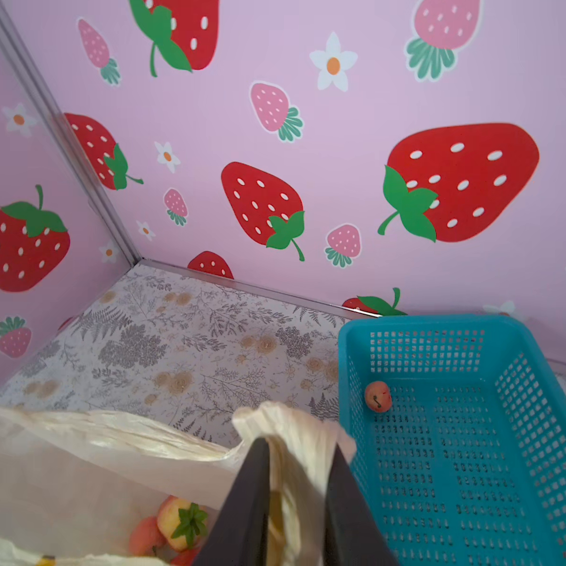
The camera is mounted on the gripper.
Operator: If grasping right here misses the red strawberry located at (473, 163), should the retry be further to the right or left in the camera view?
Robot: Right.
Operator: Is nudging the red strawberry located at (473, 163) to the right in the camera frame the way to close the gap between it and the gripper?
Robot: No.
